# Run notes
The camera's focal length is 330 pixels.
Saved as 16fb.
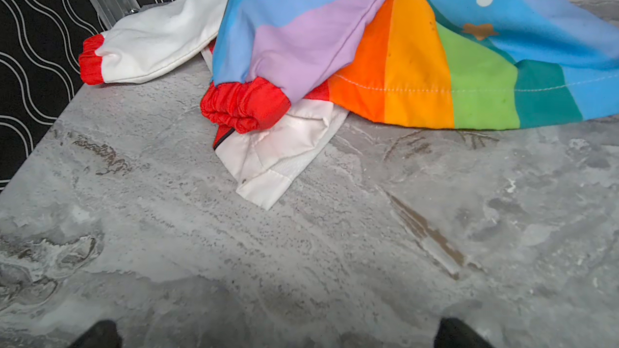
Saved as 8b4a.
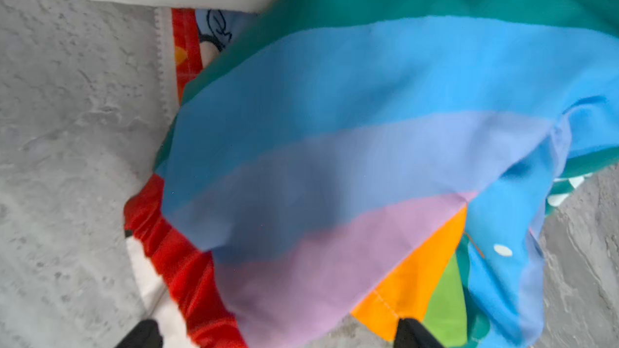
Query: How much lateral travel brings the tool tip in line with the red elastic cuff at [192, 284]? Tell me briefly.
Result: 3.2 cm to the left, roughly.
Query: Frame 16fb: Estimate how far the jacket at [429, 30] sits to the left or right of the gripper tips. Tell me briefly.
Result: Around 9.1 cm to the right.
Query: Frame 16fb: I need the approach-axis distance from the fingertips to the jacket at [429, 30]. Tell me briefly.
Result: Close to 14.4 cm.
